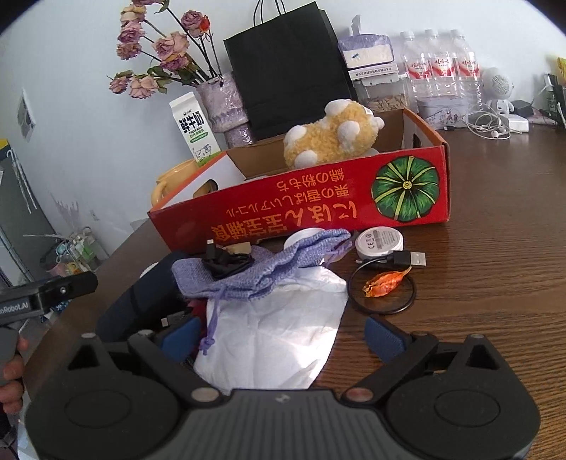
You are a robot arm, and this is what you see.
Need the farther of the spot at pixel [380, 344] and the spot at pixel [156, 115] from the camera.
It would be the spot at pixel [156, 115].
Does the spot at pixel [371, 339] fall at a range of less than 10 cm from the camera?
No
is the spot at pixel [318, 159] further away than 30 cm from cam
No
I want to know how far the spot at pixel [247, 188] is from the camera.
Roughly 23 cm from the viewpoint.
